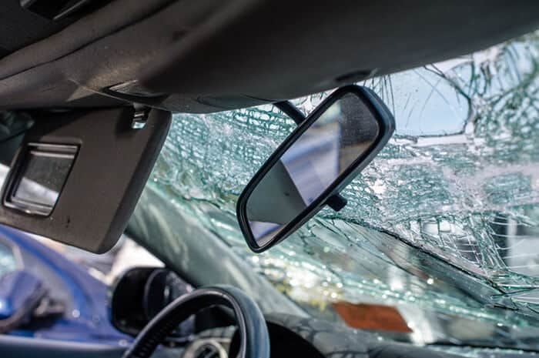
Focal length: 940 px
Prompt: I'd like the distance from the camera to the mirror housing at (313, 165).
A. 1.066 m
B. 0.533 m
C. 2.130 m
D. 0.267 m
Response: A

